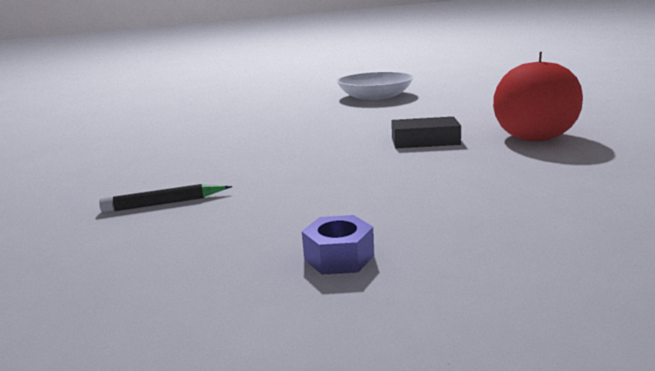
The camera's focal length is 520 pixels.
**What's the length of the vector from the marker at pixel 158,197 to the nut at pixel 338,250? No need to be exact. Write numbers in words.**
One hundred ninety millimetres.

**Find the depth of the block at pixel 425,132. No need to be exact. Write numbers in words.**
Five hundred twenty-six millimetres.

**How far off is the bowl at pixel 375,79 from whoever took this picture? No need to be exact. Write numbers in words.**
Eight hundred fifteen millimetres.

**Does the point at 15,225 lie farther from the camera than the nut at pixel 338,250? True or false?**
True.

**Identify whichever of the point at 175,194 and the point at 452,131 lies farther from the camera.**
The point at 452,131.

